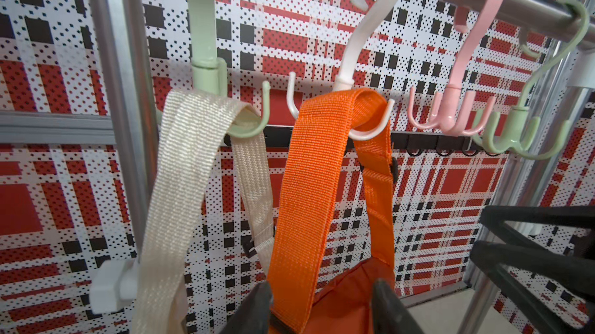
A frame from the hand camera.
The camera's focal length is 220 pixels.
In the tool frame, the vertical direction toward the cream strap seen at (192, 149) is up.
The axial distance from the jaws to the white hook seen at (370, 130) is 12.2 centimeters.
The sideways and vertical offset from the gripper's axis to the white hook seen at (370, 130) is 4.4 centimeters to the right and 2.8 centimeters up.
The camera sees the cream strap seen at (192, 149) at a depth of 9.8 centimeters.
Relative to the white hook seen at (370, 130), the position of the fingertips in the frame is lower.
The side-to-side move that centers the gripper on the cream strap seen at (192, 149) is 5.6 centimeters to the left.
